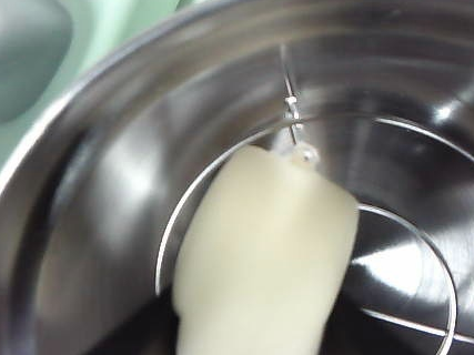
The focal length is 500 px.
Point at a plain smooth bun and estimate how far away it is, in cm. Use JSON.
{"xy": [262, 280], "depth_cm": 9.2}
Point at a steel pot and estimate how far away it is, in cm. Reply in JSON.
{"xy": [94, 135], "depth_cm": 9.8}
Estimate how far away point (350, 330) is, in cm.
9.5
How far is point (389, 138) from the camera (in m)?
0.144
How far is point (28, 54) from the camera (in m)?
0.126
